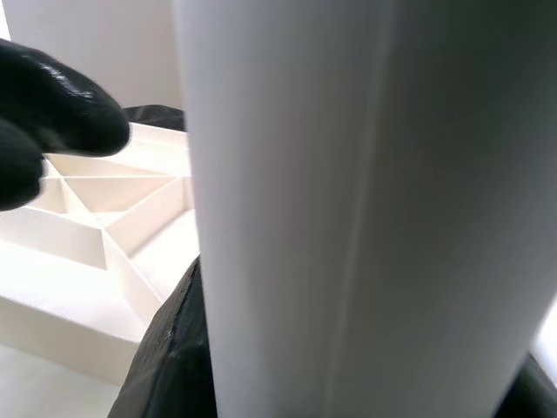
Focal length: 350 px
From the viewpoint of this photo, the spot at pixel [416, 164] is 4.7 centimeters away.
The segment joining the spot at pixel [424, 304] and the spot at pixel [83, 232] has a length of 33.1 centimeters.
distance from the spot at pixel [272, 341] to the spot at pixel [254, 306] is roughly 0.7 centimeters
